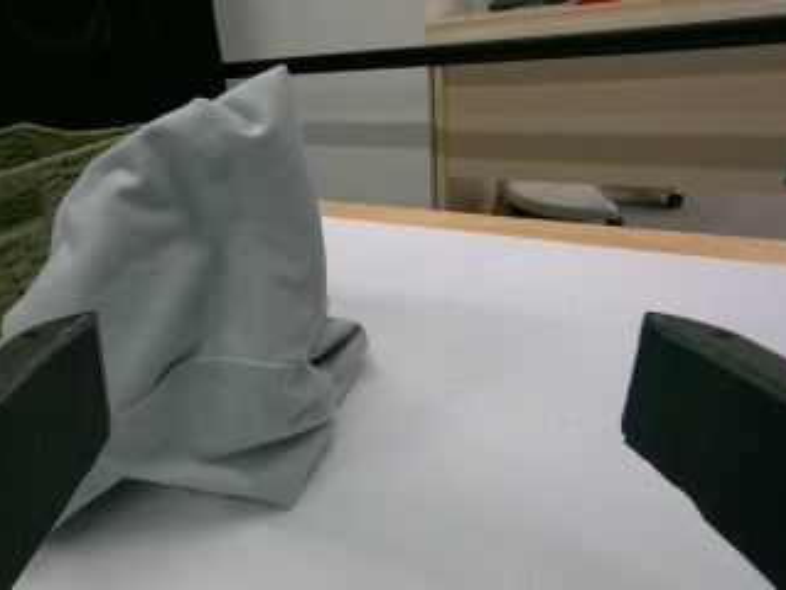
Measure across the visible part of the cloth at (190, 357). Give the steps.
True size ≈ 16.4 cm
Opposite edges: (126, 138), (230, 492)
Size in pixels = √((230 − 126)² + (492 − 138)²) = 369 px
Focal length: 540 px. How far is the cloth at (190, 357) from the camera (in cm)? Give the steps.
Depth = focal length × true size ÷ size in pixels = 540 × 16.4 ÷ 369 = 24.0 cm
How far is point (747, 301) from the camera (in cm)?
33.7
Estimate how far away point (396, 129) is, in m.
1.600
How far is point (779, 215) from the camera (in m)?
1.629
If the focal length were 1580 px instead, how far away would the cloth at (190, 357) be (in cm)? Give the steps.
Depth = focal length × true size ÷ size in pixels = 1580 × 16.4 ÷ 369 = 70.2 cm
